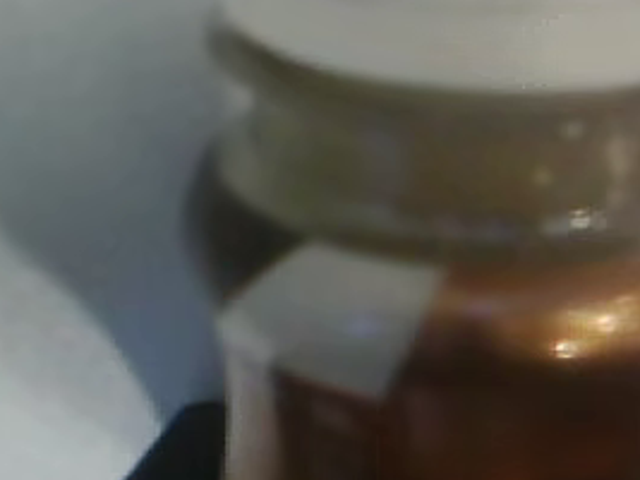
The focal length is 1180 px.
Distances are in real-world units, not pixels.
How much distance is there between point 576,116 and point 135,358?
2.02 inches

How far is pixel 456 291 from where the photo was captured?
0.292 ft

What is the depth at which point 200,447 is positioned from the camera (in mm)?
110

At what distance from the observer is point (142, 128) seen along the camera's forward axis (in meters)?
0.107

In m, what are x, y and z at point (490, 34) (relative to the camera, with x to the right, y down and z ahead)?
(0.014, -0.017, 0.094)

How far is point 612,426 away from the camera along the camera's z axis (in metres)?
0.090

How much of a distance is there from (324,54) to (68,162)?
1.07 inches

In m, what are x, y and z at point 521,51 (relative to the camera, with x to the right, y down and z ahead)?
(0.016, -0.015, 0.095)

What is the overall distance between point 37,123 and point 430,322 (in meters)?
0.042

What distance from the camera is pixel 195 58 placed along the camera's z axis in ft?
0.342

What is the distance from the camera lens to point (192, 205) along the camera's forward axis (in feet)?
0.361

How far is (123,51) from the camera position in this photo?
0.341 feet

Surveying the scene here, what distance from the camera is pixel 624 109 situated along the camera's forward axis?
0.321ft

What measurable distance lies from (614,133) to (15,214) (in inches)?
2.17

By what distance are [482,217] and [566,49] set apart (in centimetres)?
1.6

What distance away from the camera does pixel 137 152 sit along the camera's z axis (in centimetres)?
10.9

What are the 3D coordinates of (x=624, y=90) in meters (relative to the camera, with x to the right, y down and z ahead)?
(0.026, -0.013, 0.098)
